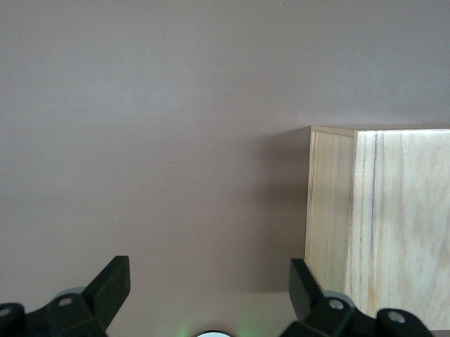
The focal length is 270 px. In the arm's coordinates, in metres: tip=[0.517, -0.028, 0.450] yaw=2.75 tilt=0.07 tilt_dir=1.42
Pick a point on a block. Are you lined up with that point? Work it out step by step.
Block: pixel (378, 215)
Where the gripper would land: (219, 168)
Gap right in the image ≈ 0.249 m
Gap up in the image ≈ -0.052 m
Image right, in the arm's axes = (cos(yaw), sin(yaw)) = (cos(2.75), sin(2.75)) = (-0.924, 0.382)
Image up, in the arm's axes = (-sin(yaw), cos(yaw)) = (-0.382, -0.924)
Move = gap right * image right + gap up * image up = 0.249 * (-0.924, 0.382) + (-0.052) * (-0.382, -0.924) = (-0.210, 0.143) m
Goal = tip + move = (0.517, -0.028) + (-0.210, 0.143) = (0.307, 0.115) m
Distance to move = sqrt((-0.210)^2 + 0.143^2) = 0.254 m
Lined up (within 0.02 m)? 0.254 >= 0.02, so no
